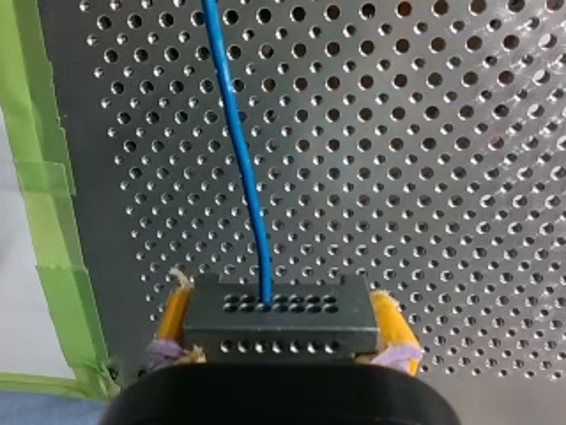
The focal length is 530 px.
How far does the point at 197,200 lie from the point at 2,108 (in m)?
0.144

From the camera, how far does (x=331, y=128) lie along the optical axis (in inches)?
13.34

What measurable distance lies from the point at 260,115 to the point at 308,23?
62 millimetres

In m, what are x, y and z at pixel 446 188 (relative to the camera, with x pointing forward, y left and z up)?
(0.350, -0.107, 0.015)

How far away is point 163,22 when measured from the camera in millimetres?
322

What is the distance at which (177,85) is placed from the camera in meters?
0.343

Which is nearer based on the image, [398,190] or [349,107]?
[349,107]

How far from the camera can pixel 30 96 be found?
355 mm

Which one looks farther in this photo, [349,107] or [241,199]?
[241,199]

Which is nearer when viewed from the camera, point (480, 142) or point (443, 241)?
point (480, 142)

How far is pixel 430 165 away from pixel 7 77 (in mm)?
281

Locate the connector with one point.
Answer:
(278, 324)

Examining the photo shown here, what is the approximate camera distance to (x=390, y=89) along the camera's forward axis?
324 millimetres

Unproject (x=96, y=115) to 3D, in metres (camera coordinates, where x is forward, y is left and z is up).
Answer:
(0.356, 0.124, 0.064)

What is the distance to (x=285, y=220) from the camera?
0.375m

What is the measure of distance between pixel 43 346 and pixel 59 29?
0.278 meters

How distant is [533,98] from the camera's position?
1.039 ft

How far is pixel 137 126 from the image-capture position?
355 mm
